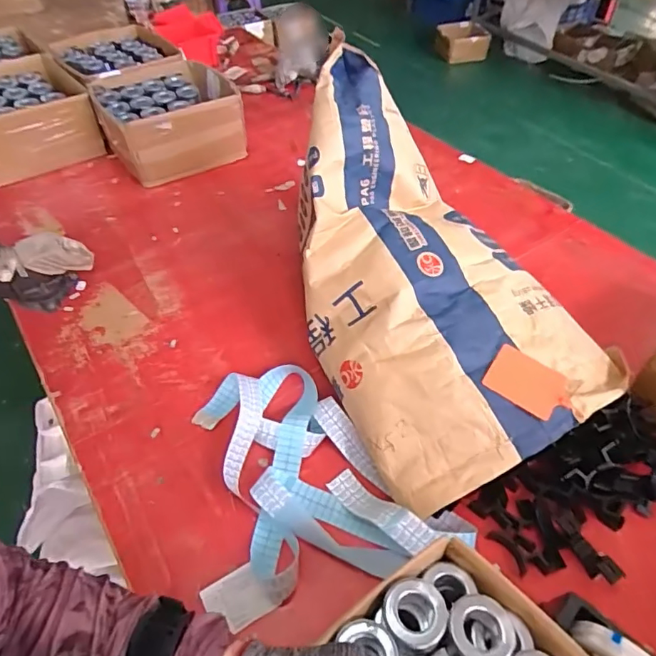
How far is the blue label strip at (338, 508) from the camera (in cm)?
79.5
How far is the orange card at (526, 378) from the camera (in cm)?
73.0
